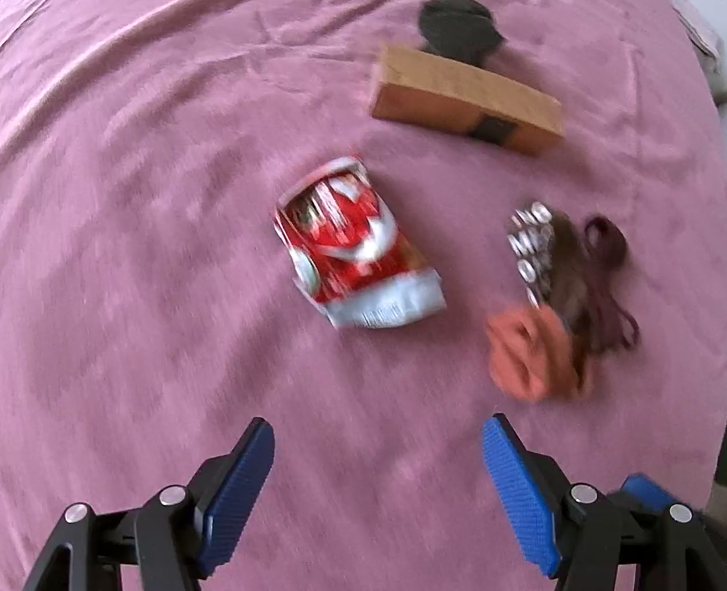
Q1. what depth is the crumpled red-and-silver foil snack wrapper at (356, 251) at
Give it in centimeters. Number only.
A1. 16.3

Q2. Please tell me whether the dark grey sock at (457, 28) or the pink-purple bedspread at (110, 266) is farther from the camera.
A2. dark grey sock

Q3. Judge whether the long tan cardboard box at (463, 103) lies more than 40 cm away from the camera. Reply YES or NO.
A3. NO.

